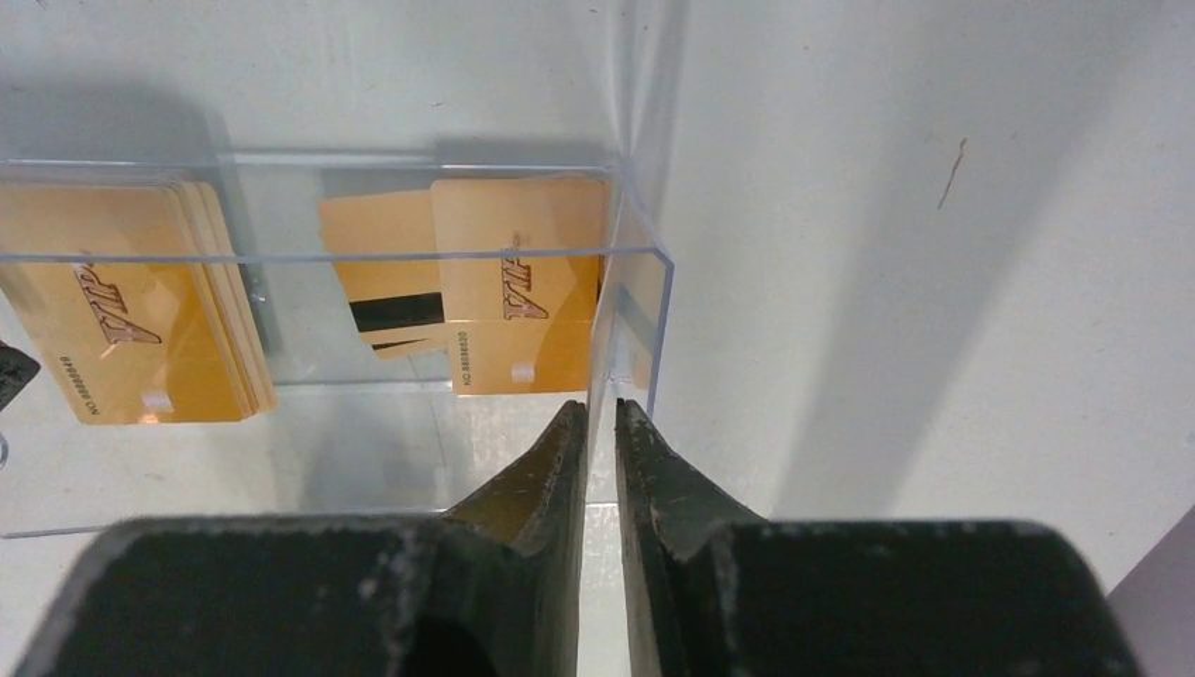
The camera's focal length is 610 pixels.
Determine the physical width of the credit cards.
(a) 2.0 inches (b) 3.4 inches
(b)
